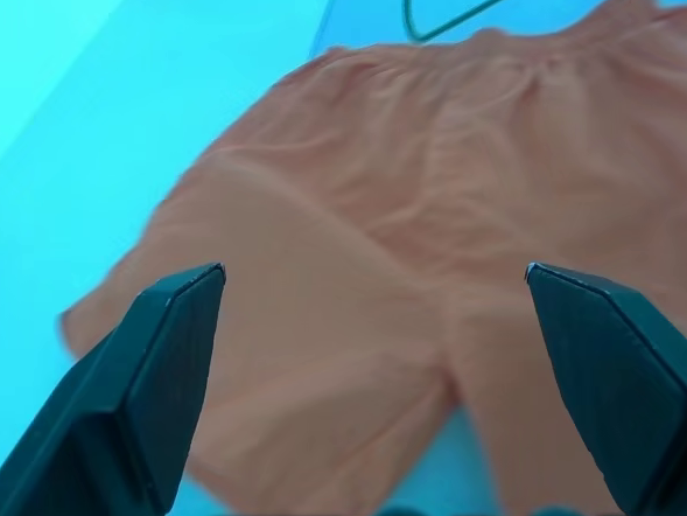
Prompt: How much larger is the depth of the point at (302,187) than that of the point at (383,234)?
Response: Roughly 4.8 cm

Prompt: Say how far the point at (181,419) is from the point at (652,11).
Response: Roughly 38.8 cm

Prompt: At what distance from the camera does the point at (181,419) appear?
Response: Roughly 7.8 cm

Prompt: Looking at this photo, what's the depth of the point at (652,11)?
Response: Roughly 31.3 cm

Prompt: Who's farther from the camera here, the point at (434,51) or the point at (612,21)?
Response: The point at (434,51)

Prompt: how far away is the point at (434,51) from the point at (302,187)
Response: Roughly 16.4 cm

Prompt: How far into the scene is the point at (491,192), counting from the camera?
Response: Roughly 28.1 cm

